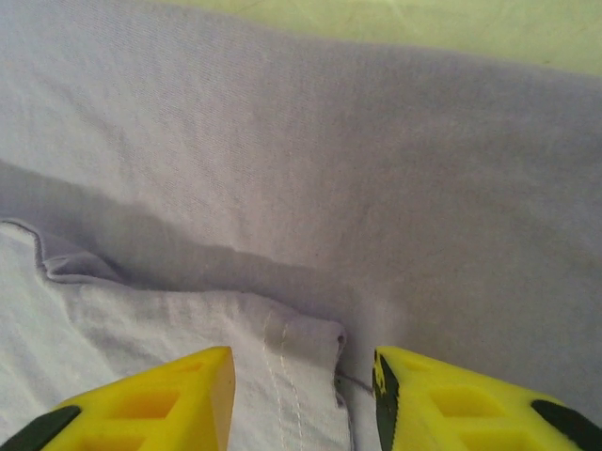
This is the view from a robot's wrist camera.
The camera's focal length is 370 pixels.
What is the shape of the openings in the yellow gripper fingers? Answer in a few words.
Roughly four-sided
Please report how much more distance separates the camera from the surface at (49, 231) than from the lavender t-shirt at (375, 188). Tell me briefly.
69 millimetres farther.
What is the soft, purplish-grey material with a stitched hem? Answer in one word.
Fabric
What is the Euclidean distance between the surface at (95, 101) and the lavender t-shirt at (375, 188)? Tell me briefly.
111 millimetres
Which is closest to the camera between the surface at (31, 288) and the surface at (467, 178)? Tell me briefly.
The surface at (467, 178), I think.
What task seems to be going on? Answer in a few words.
Folding or handling cloth
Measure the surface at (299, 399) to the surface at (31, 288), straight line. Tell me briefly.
approx 152 millimetres
